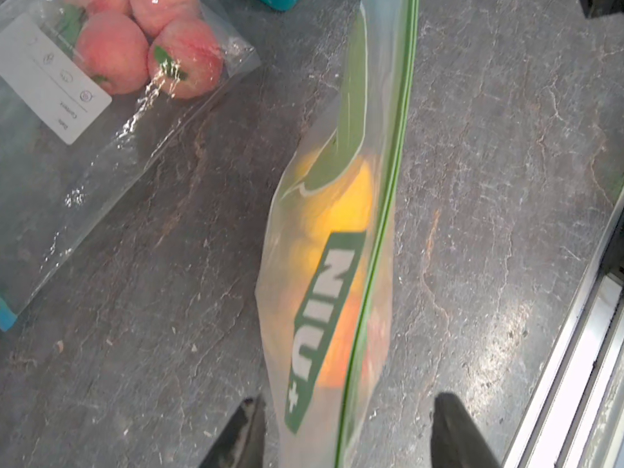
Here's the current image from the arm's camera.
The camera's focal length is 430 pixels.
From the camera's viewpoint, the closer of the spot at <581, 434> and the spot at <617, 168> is the spot at <581, 434>.
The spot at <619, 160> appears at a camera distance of 48 centimetres.
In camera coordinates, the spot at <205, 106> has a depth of 45 centimetres.
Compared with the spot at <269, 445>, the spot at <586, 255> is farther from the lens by 6 centimetres.
